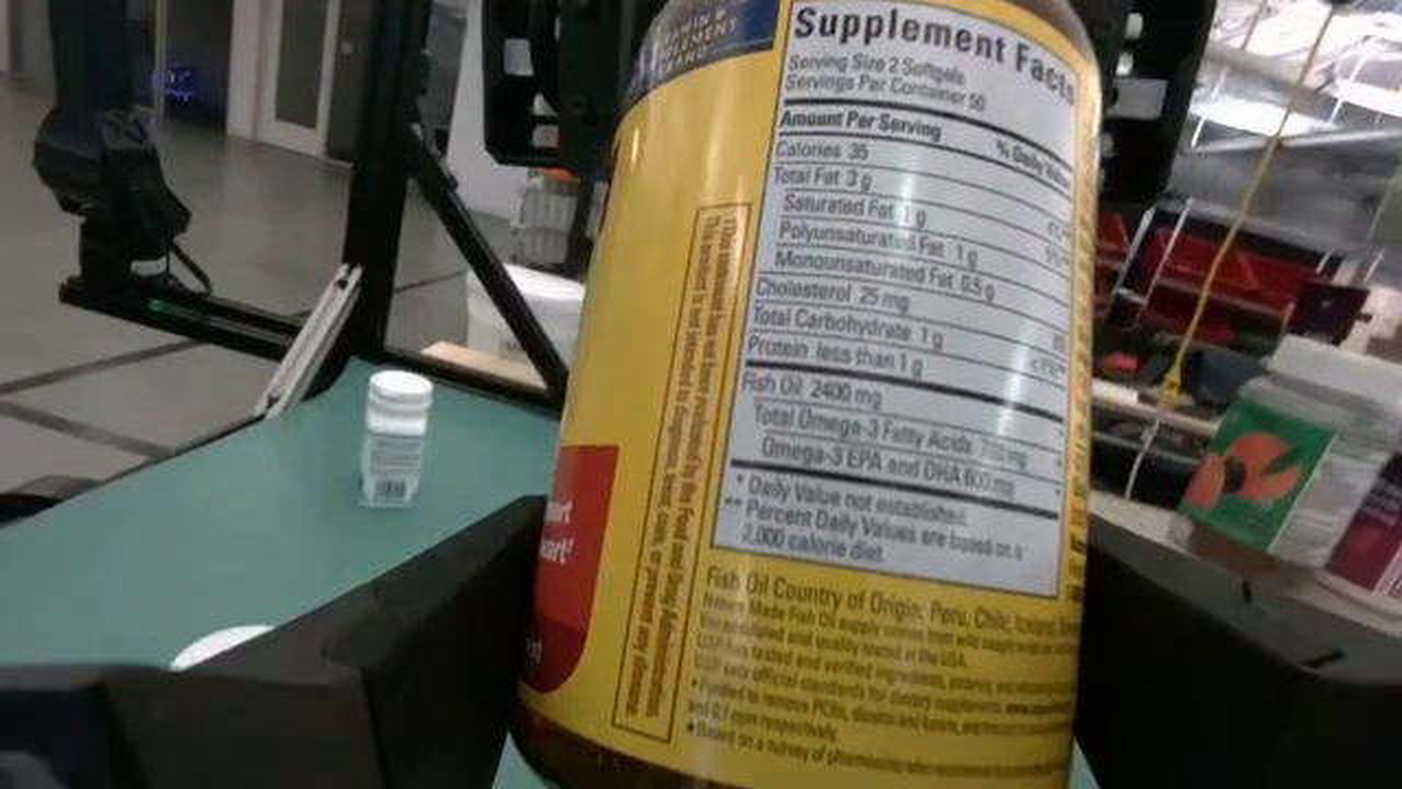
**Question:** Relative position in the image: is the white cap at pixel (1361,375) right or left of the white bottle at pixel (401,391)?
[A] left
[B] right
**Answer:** [B]

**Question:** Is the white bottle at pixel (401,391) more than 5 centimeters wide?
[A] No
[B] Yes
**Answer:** [A]

